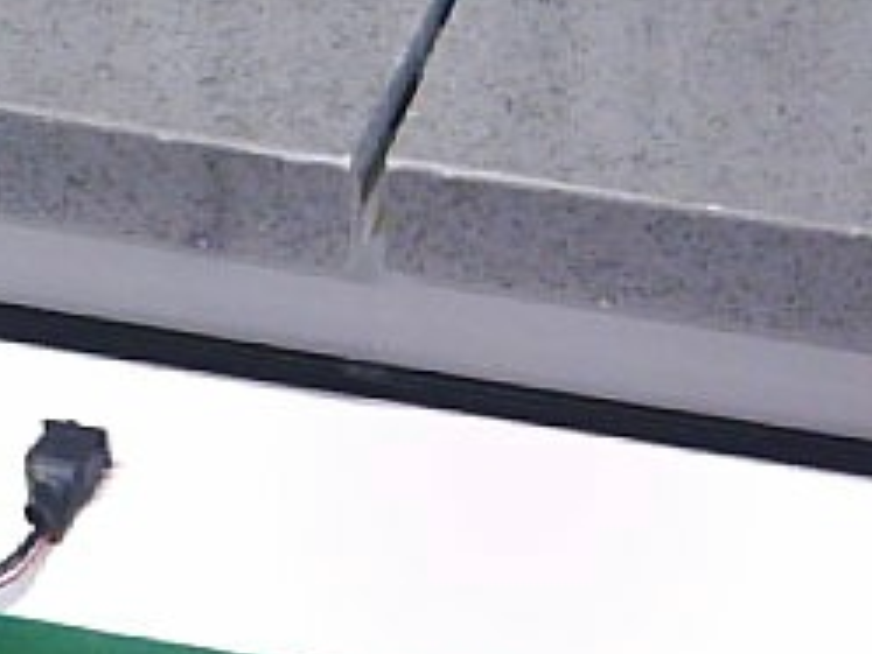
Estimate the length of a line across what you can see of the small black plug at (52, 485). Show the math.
Physical size ≈ 3.4 cm
Endpoints: (29, 520), (91, 427)
Size in the image = √((91 - 29)² + (520 - 427)²) = 112 px
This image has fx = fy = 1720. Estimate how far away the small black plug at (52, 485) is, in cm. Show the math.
Distance = focal length · physical size / size in the image = 1720 · 3.4 / 112 = 52.2 cm
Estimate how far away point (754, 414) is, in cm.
54.8
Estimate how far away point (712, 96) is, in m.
0.527
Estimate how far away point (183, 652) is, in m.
0.384
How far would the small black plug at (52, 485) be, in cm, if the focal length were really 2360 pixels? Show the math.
Distance = focal length · physical size / size in the image = 2360 · 3.4 / 112 = 71.6 cm
